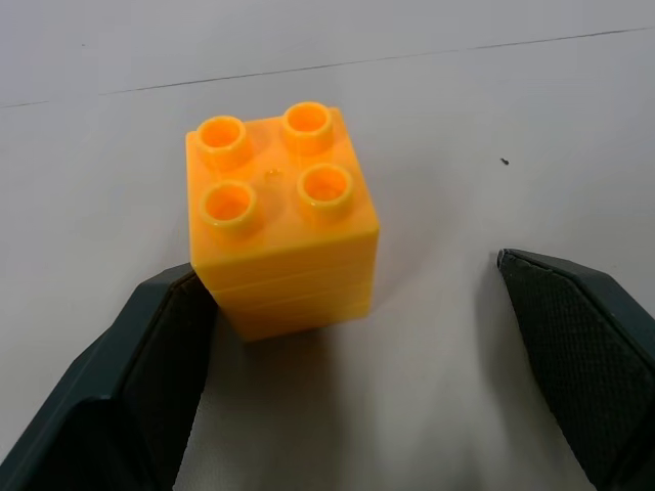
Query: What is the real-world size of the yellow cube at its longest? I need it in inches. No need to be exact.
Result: around 2 in
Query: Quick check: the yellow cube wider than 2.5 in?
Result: no
